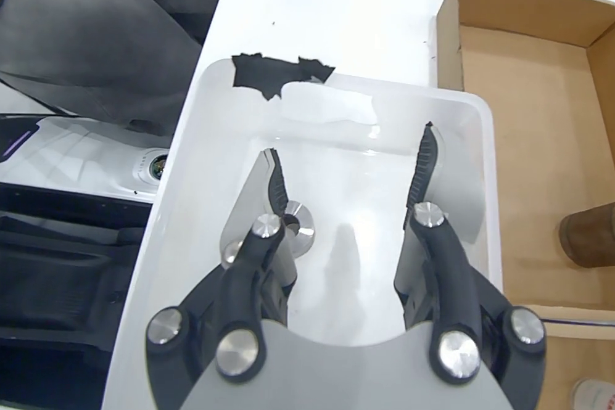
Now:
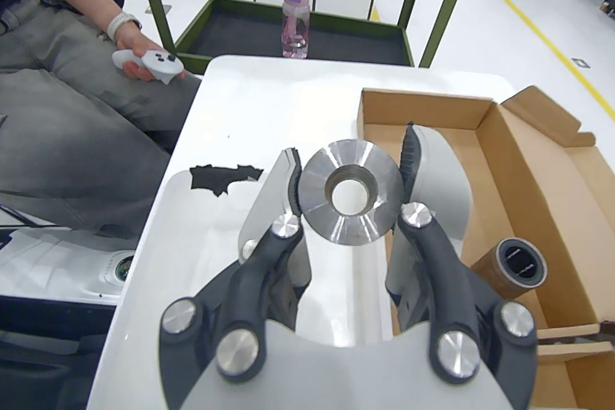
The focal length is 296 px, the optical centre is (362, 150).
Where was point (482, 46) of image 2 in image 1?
out of view
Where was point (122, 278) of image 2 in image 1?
[157, 177]
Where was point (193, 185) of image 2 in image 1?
[237, 82]
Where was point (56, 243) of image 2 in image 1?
[85, 135]
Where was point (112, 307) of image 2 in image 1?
[148, 206]
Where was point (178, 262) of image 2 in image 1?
[218, 176]
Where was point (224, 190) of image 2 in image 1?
[277, 93]
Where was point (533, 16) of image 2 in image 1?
out of view
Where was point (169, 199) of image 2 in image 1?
[206, 97]
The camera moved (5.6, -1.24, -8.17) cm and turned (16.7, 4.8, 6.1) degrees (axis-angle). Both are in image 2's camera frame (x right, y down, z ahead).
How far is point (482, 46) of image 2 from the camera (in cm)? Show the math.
Match in image 1: out of view, so can't triangulate
Estimated depth ≈ 200.7 cm
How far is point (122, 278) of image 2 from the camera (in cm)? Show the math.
Match in image 1: (157, 177)
Lens distortion: too large to triangulate
Estimated depth ≈ 48.9 cm
